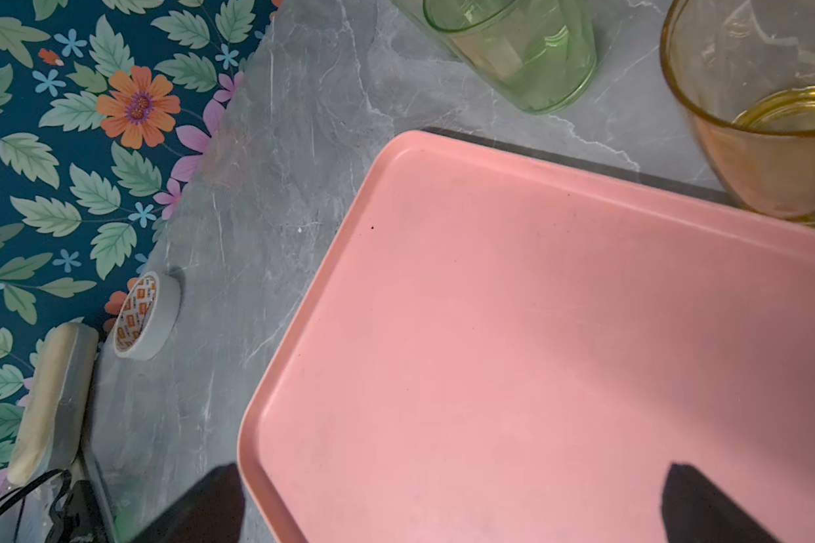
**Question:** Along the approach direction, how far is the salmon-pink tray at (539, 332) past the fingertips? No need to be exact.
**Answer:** Approx. 13 centimeters.

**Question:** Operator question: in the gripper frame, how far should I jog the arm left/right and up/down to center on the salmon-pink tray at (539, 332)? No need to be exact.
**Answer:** To line the gripper up with the salmon-pink tray at (539, 332) in its own frame, it should move 5 centimeters right and 6 centimeters down.

